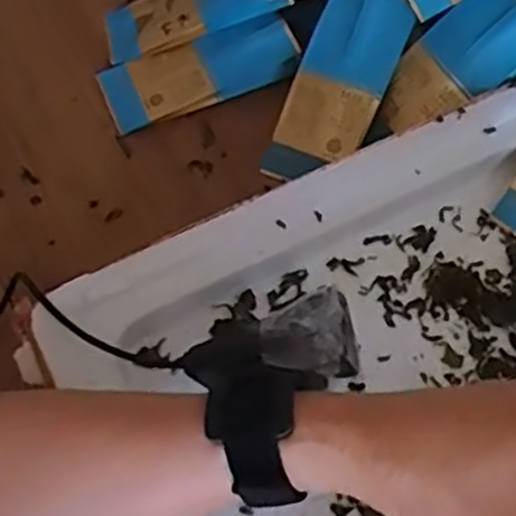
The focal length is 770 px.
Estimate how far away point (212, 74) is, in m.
0.501
